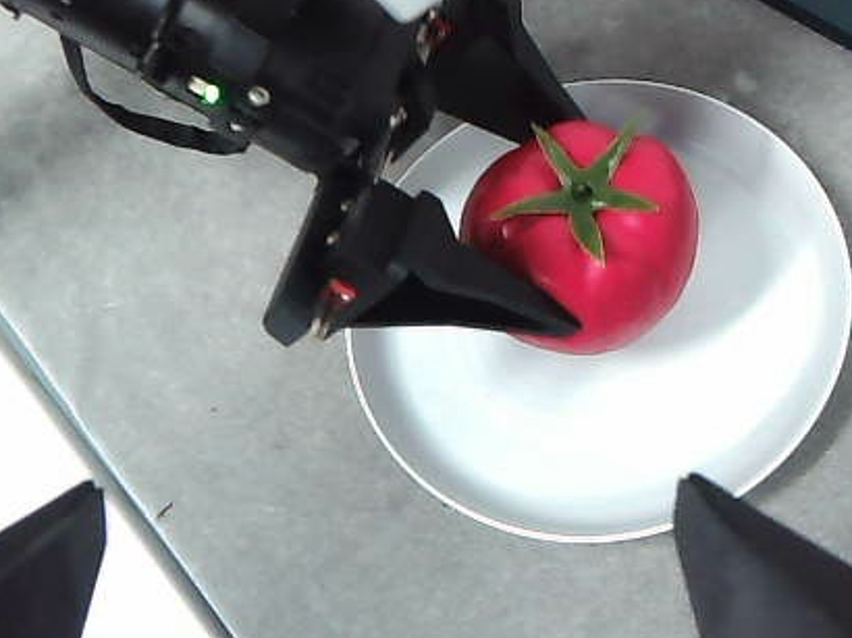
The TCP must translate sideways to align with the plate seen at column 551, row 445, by 5.9 centimeters to the right.
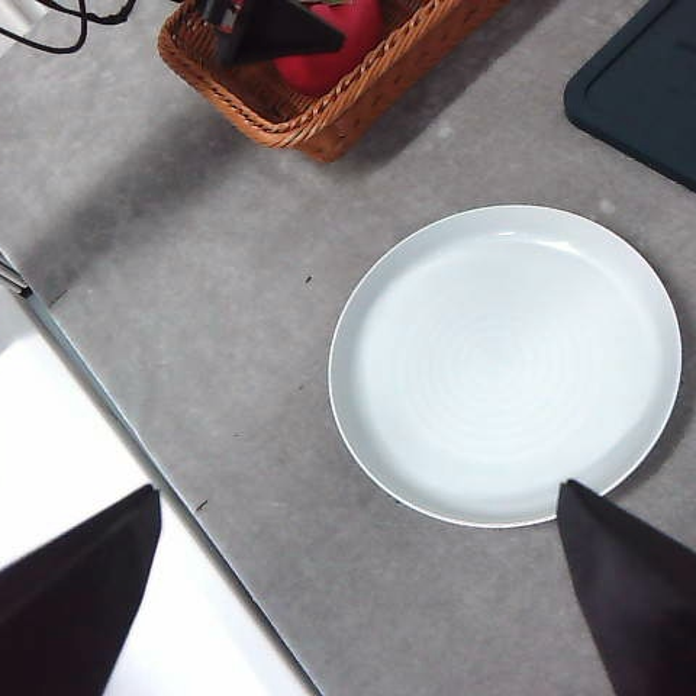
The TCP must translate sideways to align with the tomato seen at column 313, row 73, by 3.2 centimeters to the left.
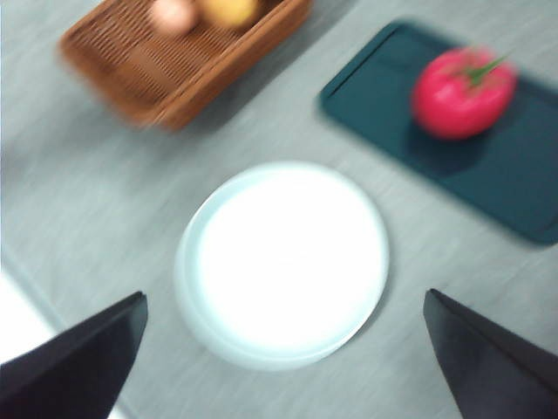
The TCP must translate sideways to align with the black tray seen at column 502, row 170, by 19.9 centimeters to the right.
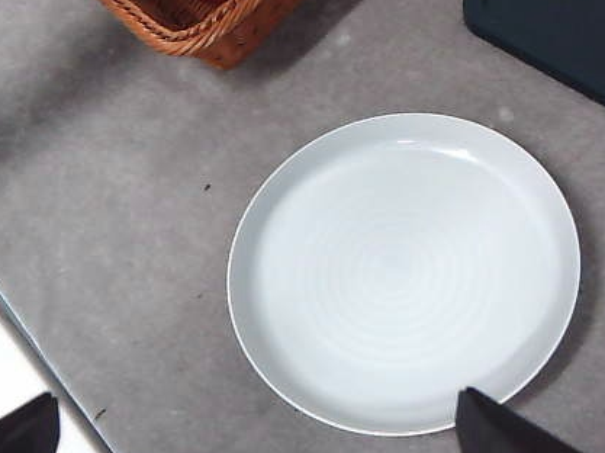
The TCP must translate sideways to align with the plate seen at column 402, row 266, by 8.0 centimeters to the right.
